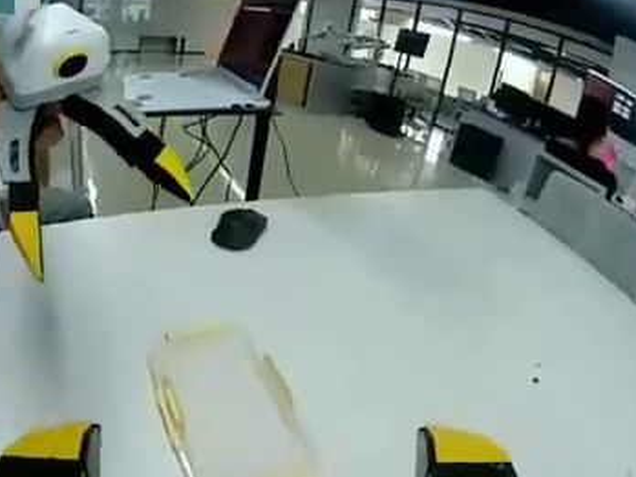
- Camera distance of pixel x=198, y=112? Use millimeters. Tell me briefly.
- In this image, the depth of pixel x=198, y=112 is roughly 633mm.
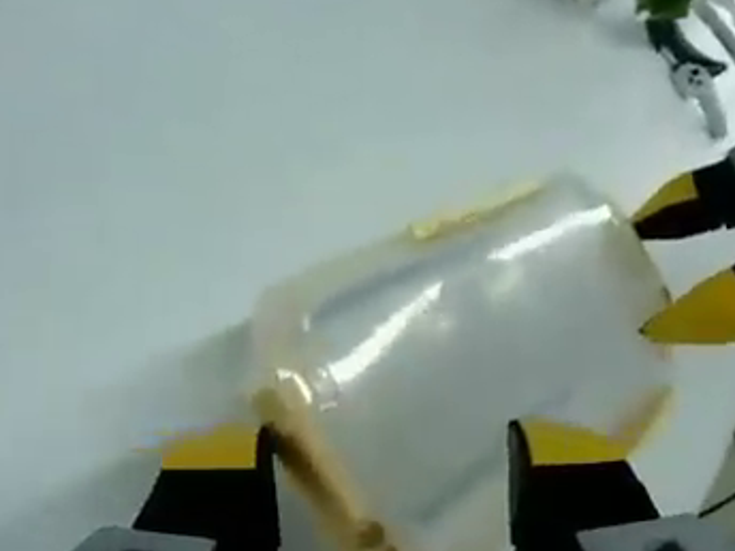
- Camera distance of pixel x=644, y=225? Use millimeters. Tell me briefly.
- In this image, the depth of pixel x=644, y=225 is roughly 194mm.
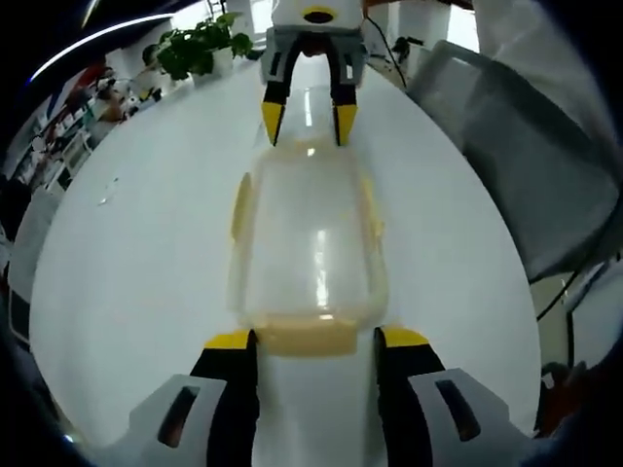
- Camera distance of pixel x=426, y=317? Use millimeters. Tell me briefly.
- In this image, the depth of pixel x=426, y=317 is roughly 126mm.
